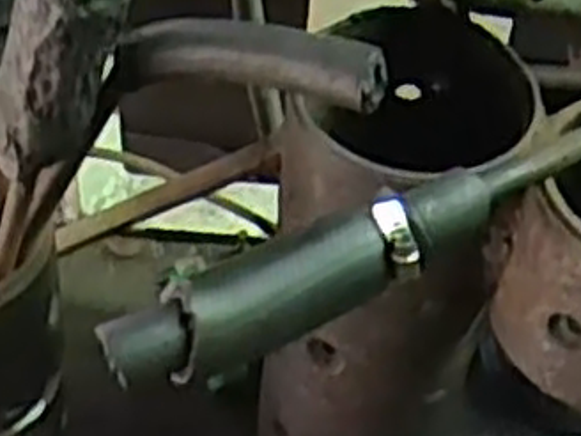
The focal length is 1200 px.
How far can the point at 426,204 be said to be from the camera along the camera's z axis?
0.37m

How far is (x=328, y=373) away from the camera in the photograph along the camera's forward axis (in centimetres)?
48.3

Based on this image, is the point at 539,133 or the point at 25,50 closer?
the point at 25,50

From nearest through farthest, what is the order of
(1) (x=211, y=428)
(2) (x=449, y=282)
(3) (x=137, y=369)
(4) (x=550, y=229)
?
(3) (x=137, y=369), (4) (x=550, y=229), (2) (x=449, y=282), (1) (x=211, y=428)

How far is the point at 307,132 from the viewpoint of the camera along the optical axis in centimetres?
41.4

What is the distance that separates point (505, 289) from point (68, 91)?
17.2 centimetres

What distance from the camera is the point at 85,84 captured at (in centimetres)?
36.1

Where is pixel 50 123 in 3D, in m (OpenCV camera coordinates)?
(-0.073, -0.029, 0.368)

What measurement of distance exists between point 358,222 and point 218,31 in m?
0.07

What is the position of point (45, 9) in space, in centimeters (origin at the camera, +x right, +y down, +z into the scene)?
(-7.0, -5.9, 34.3)

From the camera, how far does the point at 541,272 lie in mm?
402

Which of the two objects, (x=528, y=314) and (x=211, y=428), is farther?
(x=211, y=428)

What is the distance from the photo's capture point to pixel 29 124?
14.46 inches

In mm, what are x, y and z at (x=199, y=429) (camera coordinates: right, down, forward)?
(-45, 104, 590)

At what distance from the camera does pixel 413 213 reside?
0.37 m

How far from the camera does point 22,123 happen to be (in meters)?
0.37

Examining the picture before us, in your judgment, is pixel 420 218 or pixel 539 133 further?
pixel 539 133

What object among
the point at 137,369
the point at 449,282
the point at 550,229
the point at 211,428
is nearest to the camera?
the point at 137,369

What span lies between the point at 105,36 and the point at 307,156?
9.3 centimetres

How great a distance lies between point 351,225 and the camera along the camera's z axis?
36.3cm

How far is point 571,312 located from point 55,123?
0.585ft

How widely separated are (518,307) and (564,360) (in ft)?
0.08
